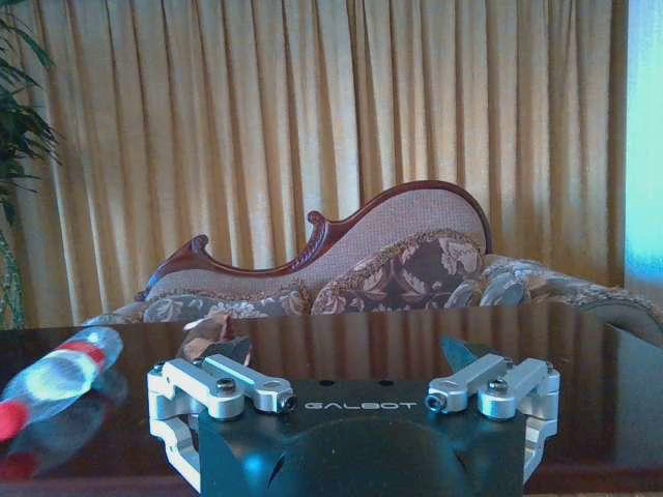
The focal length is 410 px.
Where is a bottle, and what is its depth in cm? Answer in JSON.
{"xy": [49, 385], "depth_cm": 42.7}
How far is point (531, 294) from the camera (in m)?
1.225
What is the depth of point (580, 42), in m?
2.333
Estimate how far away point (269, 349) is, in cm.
59.4
